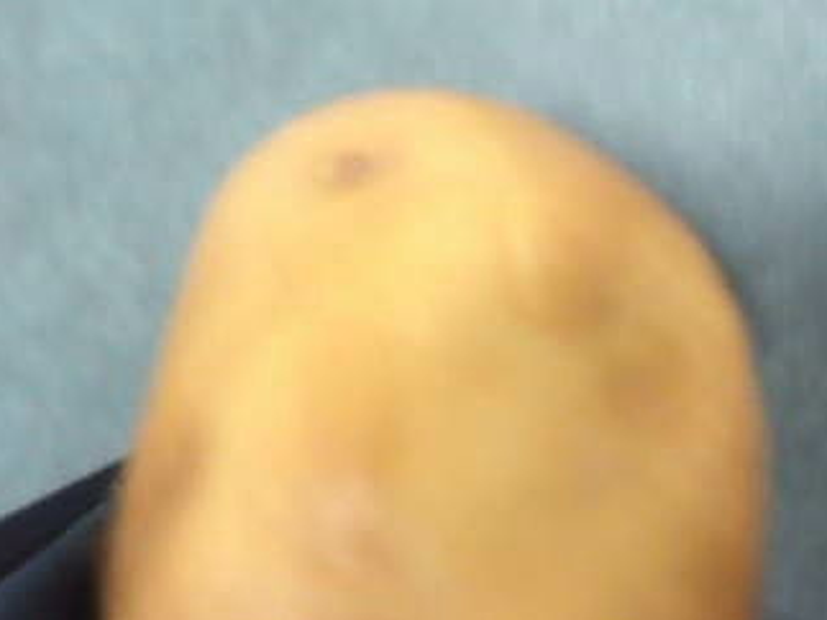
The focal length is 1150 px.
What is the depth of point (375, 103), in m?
0.13
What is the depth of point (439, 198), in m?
0.11
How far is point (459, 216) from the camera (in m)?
0.11
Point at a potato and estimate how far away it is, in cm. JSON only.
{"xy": [433, 470], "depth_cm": 8.9}
